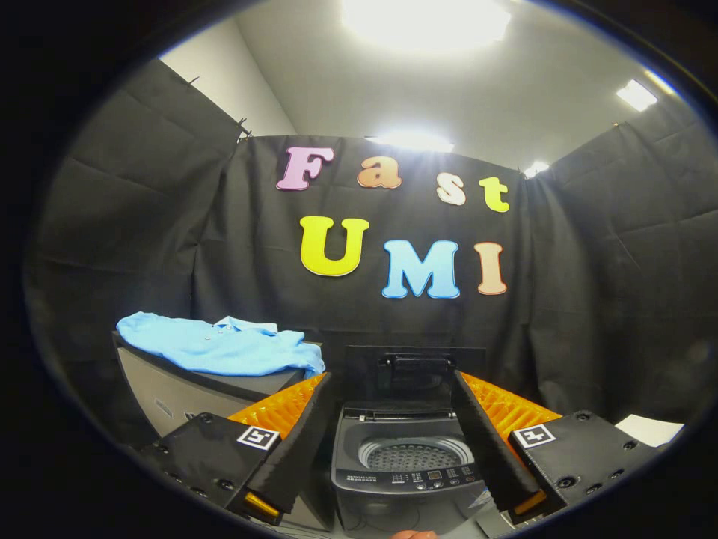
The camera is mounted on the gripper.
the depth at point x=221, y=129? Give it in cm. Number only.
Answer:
95.6
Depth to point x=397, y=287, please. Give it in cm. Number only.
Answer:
105.9
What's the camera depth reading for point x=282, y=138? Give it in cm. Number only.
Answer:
117.4
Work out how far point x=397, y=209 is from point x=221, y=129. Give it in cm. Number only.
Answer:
112.5
